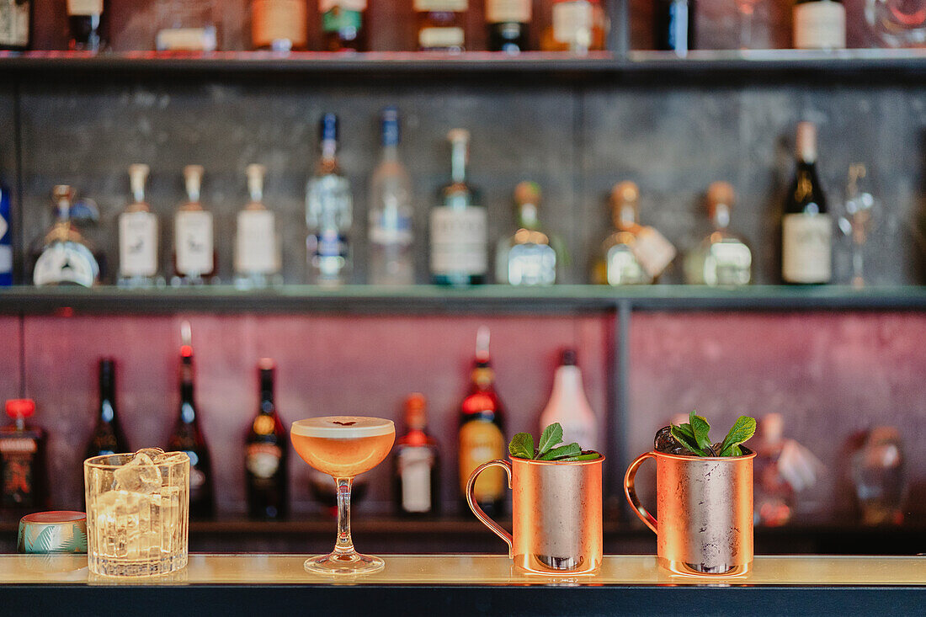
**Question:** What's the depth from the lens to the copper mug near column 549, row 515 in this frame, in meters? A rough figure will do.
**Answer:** It's 1.3 m away.

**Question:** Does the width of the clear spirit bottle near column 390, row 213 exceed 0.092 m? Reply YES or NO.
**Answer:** NO

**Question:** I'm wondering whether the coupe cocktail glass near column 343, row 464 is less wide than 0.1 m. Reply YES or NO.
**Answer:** YES

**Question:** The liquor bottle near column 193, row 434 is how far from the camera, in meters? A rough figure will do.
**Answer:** Roughly 2.2 m from the viewpoint.

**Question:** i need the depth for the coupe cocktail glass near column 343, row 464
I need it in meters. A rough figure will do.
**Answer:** I'd estimate 1.3 m.

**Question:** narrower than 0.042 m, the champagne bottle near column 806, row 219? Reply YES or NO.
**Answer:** NO

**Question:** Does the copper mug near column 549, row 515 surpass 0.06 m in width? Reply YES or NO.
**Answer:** YES

